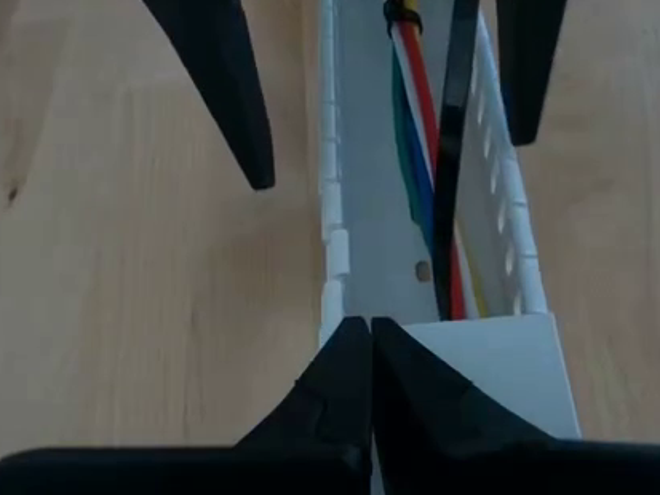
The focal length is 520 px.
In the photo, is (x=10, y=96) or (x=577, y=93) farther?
(x=10, y=96)

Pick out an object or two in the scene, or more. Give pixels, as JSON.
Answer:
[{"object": "cables", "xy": [417, 141]}]

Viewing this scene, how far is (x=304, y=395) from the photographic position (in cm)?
7.1

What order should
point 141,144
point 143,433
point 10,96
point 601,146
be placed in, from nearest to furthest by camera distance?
1. point 143,433
2. point 601,146
3. point 141,144
4. point 10,96

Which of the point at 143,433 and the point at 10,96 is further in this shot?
the point at 10,96

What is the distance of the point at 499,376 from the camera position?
0.353ft

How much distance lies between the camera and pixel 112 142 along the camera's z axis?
0.226m

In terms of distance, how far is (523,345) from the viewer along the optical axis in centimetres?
11.1

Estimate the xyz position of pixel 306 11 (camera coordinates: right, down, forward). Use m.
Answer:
(-0.011, -0.110, 0.242)

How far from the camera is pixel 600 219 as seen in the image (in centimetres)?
17.5

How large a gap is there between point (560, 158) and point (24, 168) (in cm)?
22.3

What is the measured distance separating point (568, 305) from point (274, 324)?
94 millimetres

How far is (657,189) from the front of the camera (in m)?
0.177

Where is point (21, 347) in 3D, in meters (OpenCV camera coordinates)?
(-0.114, 0.037, 0.186)

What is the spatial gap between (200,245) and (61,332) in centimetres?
6.0

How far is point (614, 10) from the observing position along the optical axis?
218 millimetres

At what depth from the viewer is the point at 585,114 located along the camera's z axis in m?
0.195

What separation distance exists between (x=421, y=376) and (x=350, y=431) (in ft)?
0.064
